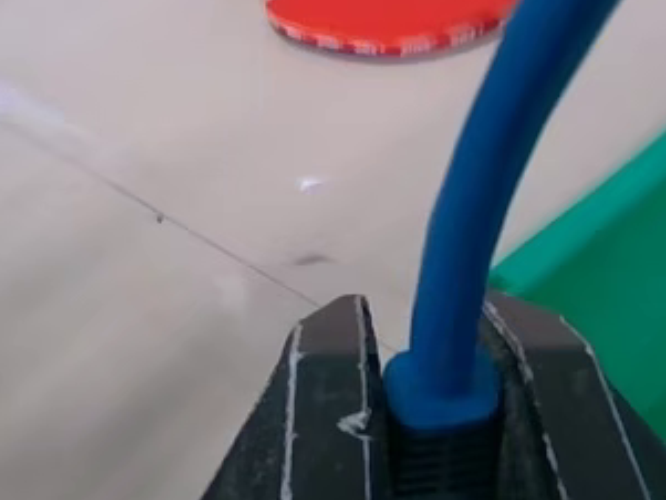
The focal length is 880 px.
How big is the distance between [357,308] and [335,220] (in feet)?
0.85

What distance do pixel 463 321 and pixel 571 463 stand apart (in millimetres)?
14

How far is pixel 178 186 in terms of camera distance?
0.40 meters

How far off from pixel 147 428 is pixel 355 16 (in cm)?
25.9

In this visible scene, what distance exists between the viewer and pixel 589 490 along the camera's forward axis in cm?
6.4

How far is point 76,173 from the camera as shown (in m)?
0.43

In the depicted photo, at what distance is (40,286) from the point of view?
0.37 metres

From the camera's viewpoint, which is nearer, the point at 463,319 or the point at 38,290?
the point at 463,319

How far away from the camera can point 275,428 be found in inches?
2.81

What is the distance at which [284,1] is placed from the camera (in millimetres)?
499

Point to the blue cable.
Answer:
(556, 74)

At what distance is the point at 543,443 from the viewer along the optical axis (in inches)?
2.66

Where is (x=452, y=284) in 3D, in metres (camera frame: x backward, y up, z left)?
(-0.072, -0.003, -0.010)

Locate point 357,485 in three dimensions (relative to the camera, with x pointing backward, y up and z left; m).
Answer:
(-0.064, -0.017, -0.002)

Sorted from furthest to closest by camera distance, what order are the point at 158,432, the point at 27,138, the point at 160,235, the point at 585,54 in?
1. the point at 27,138
2. the point at 160,235
3. the point at 158,432
4. the point at 585,54

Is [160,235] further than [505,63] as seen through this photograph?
Yes

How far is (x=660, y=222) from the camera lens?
19.9 cm

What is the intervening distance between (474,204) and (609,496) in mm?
24
